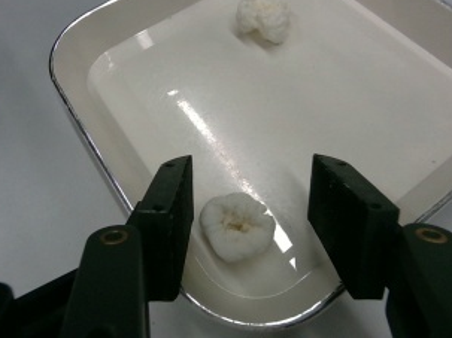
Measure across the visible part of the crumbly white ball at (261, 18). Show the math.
True size ~ 2.4 cm
Edges: (236, 11), (286, 25)
Apparent size = sqrt((286 - 236)**2 + (25 - 11)**2) = 52 px
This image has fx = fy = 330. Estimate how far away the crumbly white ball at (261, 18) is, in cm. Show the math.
Depth = focal length * true size / apparent size = 330 * 2.4 / 52 = 15.2 cm
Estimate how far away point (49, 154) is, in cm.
13.5
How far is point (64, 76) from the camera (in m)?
0.138
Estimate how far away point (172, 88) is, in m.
0.144
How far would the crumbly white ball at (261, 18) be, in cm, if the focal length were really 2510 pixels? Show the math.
Depth = focal length * true size / apparent size = 2510 * 2.4 / 52 = 115.8 cm
